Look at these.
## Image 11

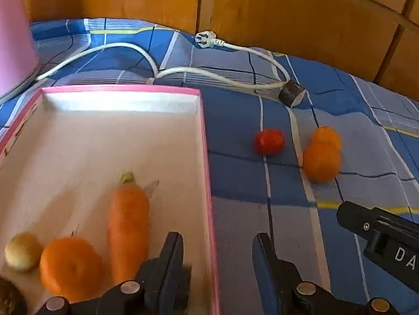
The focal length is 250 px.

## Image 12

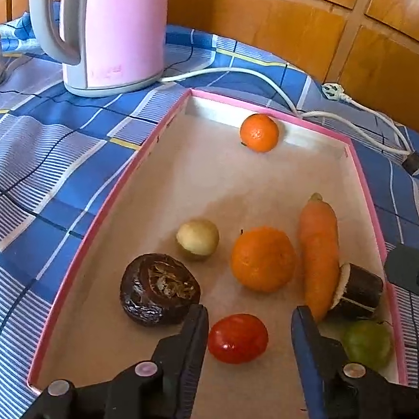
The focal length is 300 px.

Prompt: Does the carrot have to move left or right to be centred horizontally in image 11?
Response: right

